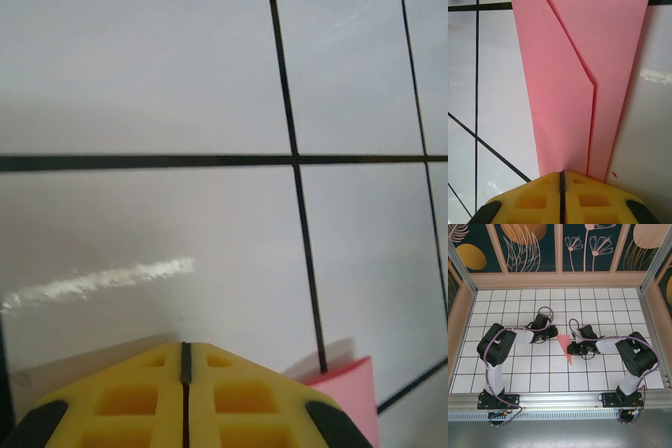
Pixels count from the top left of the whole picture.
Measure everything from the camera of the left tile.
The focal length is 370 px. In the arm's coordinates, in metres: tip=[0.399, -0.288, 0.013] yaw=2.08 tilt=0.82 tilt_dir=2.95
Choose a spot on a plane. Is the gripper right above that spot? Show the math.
Plane: at (348, 397)
Where the gripper would land: (178, 357)
Offset right in the picture ≈ 0.065 m
Offset up in the picture ≈ -0.020 m
Picture right, in the arm's axes = (cos(yaw), sin(yaw)) = (cos(2.08), sin(2.08)) = (-0.487, 0.873)
Picture up, in the arm's axes = (-sin(yaw), cos(yaw)) = (-0.873, -0.487)
Move = offset right × picture right + offset up × picture up = 0.065 × (-0.487, 0.873) + (-0.020) × (-0.873, -0.487) = (-0.014, 0.066) m
New position = tip + move = (0.399, -0.288) + (-0.014, 0.066) = (0.385, -0.222) m
Length of the move = √((-0.014)² + 0.066²) = 0.067 m
Lined up (within 0.02 m)? 0.067 ≥ 0.02, so no
